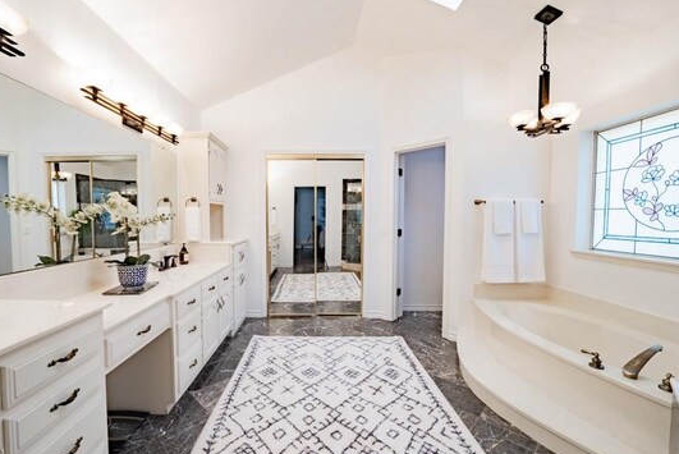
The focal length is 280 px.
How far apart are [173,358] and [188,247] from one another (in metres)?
1.35

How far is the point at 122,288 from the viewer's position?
1714 mm

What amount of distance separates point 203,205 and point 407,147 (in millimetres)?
2373

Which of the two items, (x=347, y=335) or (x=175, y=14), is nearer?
(x=175, y=14)

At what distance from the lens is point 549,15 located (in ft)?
7.63

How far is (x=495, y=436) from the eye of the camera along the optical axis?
68.8 inches

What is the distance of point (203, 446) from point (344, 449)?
30.9 inches

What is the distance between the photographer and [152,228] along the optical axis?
2.29 m

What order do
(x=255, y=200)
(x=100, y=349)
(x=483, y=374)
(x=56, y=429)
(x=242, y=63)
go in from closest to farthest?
1. (x=56, y=429)
2. (x=100, y=349)
3. (x=483, y=374)
4. (x=242, y=63)
5. (x=255, y=200)

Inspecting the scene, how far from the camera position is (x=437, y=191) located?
3.94 meters

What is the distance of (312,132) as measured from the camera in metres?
3.54

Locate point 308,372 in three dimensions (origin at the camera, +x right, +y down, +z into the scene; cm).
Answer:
(-27, 120, 229)

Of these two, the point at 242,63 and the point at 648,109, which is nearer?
the point at 648,109

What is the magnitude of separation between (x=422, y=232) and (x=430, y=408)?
237cm

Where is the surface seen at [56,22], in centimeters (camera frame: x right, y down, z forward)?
(-161, -116, 144)

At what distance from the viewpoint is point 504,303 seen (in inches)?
115

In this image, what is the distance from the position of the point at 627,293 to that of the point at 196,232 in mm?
3734

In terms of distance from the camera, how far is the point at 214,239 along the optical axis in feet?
10.8

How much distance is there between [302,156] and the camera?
3.55 meters

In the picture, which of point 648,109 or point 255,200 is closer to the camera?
point 648,109

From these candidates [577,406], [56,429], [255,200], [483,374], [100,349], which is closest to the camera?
[56,429]

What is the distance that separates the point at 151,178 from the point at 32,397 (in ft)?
6.15

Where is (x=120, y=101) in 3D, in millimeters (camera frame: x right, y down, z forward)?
(-1585, -901, 1875)
